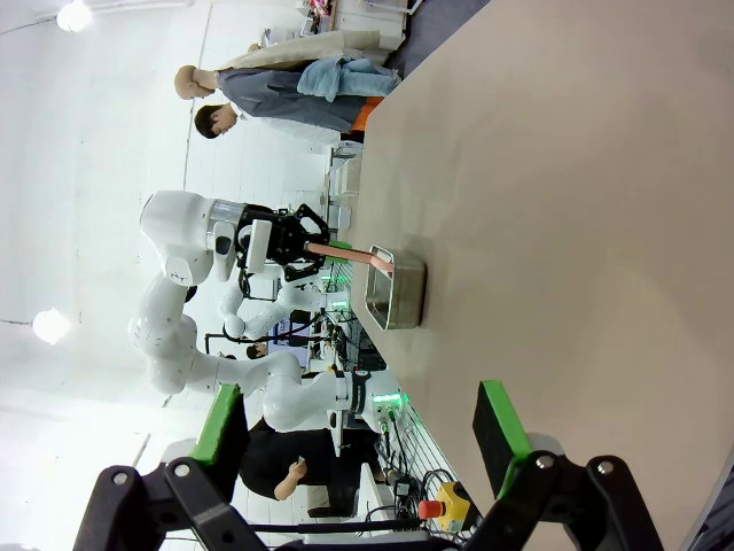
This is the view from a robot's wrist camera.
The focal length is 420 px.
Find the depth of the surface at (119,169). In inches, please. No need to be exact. About 164 inches.
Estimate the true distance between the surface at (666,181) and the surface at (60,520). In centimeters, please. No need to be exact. About 338 centimeters.
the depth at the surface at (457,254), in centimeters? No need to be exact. About 53 centimeters.
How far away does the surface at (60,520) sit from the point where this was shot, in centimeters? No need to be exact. About 195 centimeters.
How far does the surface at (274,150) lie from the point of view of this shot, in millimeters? About 4676 millimeters.
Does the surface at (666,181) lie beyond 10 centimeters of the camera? Yes.
